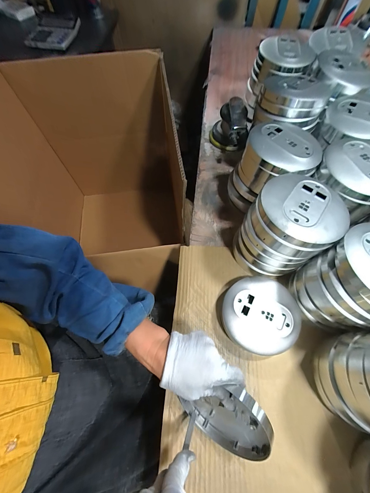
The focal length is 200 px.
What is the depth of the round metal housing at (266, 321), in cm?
37.9
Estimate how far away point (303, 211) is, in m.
0.300
